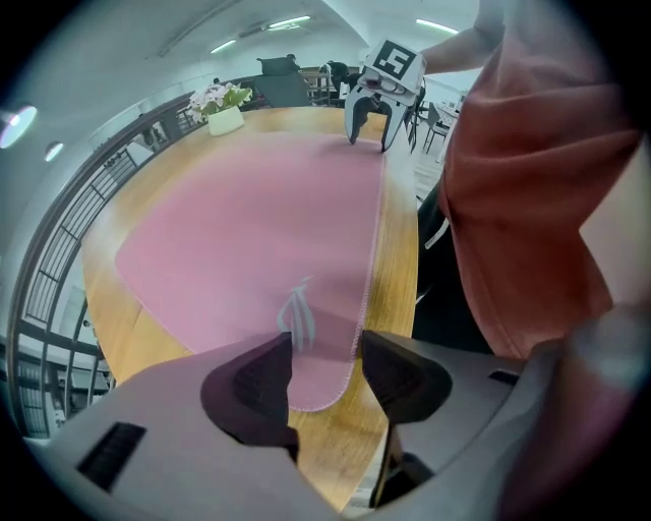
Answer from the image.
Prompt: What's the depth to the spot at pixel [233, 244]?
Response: 14.4 cm.

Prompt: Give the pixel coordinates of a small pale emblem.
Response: [296, 309]

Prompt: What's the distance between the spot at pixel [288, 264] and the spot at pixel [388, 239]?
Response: 10.1 cm.

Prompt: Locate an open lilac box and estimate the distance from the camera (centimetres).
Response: No open lilac box in this image.

